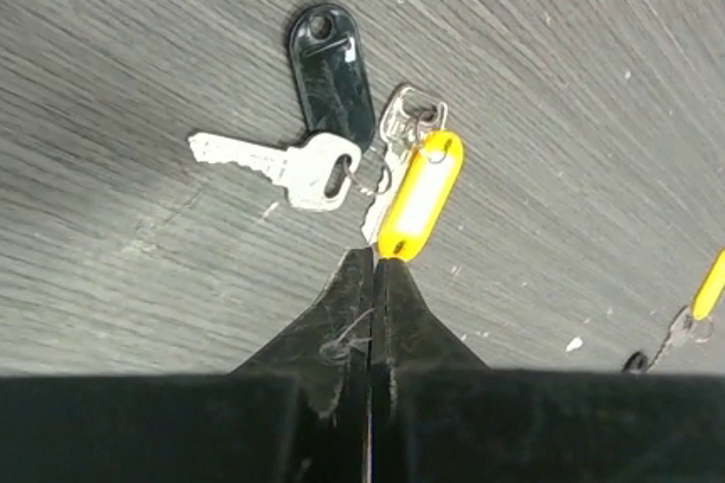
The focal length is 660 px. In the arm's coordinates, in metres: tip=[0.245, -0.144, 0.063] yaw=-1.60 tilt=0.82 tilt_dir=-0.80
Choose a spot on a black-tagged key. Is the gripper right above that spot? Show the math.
Black-tagged key: at (323, 36)
Spot straight below the gripper: (257, 202)
Error right in the image: about 0.021 m
Error up in the image: about 0.047 m
Image right, in the arm's axes = (cos(yaw), sin(yaw)) = (cos(-1.60), sin(-1.60)) = (-0.029, -1.000)
Image up, in the arm's axes = (-sin(yaw), cos(yaw)) = (1.000, -0.029)
Move = error right * image right + error up * image up = 0.021 * (-0.029, -1.000) + 0.047 * (1.000, -0.029) = (0.046, -0.022) m
Goal = tip + move = (0.245, -0.144) + (0.046, -0.022) = (0.291, -0.166) m
Length of the move = sqrt(0.046^2 + (-0.022)^2) = 0.051 m
Lined up (within 0.02 m)? 0.051 >= 0.02, so no
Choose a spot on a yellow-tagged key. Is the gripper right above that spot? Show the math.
Yellow-tagged key: at (433, 174)
Spot straight below the gripper: (257, 202)
Error right in the image: about 0.062 m
Error up in the image: about 0.000 m
Image right, in the arm's axes = (cos(yaw), sin(yaw)) = (cos(-1.60), sin(-1.60)) = (-0.029, -1.000)
Image up, in the arm's axes = (-sin(yaw), cos(yaw)) = (1.000, -0.029)
Move = error right * image right + error up * image up = 0.062 * (-0.029, -1.000) + 0.000 * (1.000, -0.029) = (-0.002, -0.062) m
Goal = tip + move = (0.245, -0.144) + (-0.002, -0.062) = (0.243, -0.206) m
Length of the move = sqrt((-0.002)^2 + (-0.062)^2) = 0.062 m
Lined up (within 0.02 m)? 0.062 >= 0.02, so no
